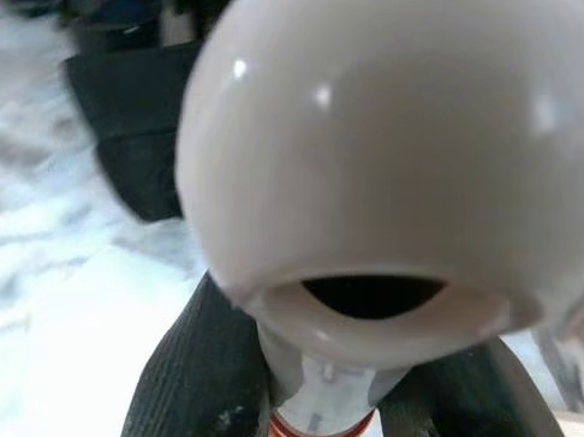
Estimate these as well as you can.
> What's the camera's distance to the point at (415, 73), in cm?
5.4 centimetres
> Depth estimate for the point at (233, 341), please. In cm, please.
6.5 centimetres
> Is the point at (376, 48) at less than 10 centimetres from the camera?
Yes
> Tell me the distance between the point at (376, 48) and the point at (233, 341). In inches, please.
1.6 inches
